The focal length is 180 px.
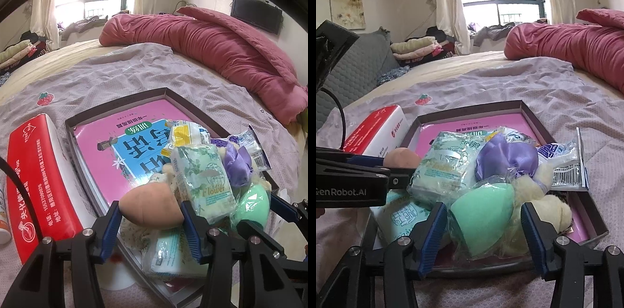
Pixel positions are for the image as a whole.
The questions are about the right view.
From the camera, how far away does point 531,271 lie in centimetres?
12.2

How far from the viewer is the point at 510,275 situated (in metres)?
0.124

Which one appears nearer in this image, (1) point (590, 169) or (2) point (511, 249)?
(2) point (511, 249)

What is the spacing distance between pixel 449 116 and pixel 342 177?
1.001ft

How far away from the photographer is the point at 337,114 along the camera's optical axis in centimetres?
72.0

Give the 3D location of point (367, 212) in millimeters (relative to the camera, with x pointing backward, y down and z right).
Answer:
(-212, 80, -147)

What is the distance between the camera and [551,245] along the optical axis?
0.066m

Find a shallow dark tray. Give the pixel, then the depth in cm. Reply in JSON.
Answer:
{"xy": [593, 208], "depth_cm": 12.8}

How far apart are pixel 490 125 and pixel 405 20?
9.723ft

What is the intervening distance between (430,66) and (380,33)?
0.904 m

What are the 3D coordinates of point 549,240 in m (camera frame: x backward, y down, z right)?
(-0.070, 0.040, 0.037)

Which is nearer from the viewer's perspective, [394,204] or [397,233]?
[397,233]

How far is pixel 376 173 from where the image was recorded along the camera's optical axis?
0.333 ft

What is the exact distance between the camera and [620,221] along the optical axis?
5.03 inches

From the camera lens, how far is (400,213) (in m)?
0.141

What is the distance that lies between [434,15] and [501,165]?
10.084ft

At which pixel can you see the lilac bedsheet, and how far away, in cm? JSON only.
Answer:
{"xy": [618, 147], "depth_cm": 20.5}

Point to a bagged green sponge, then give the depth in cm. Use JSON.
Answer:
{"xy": [485, 216], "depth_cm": 10.7}

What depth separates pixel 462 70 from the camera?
3.022 ft

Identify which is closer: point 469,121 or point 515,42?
point 469,121
